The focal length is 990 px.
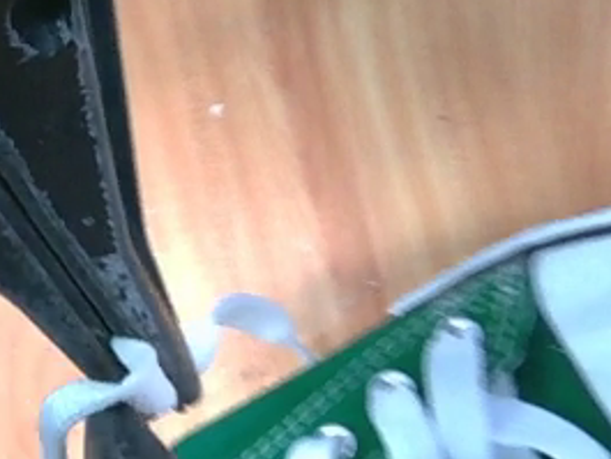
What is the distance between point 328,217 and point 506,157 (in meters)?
0.048

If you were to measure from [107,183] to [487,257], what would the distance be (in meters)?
0.136

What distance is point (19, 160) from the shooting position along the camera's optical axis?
11.9 cm

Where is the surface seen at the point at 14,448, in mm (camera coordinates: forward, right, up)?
(305, -92, -71)

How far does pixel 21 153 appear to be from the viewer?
0.118m

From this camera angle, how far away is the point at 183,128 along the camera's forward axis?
31.2 cm

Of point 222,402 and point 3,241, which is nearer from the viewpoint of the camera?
point 3,241

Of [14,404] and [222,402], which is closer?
[222,402]

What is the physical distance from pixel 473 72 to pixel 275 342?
0.294 ft

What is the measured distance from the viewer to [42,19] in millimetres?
108

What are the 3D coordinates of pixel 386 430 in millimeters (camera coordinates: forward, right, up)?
(221, 16, -43)

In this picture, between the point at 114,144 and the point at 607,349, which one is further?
the point at 607,349

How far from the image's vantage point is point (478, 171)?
0.921 ft

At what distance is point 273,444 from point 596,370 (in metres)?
0.069

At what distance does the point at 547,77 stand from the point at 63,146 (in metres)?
0.186

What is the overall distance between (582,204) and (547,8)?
53mm

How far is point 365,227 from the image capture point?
0.940ft

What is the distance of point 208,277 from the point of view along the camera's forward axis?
0.298m

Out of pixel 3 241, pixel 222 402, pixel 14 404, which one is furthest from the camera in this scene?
pixel 14 404

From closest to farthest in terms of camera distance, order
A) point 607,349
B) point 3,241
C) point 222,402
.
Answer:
point 3,241
point 607,349
point 222,402

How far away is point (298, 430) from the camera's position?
23.3 cm

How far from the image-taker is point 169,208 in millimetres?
307

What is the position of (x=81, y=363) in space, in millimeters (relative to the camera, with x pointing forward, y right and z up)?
(149, -34, -21)
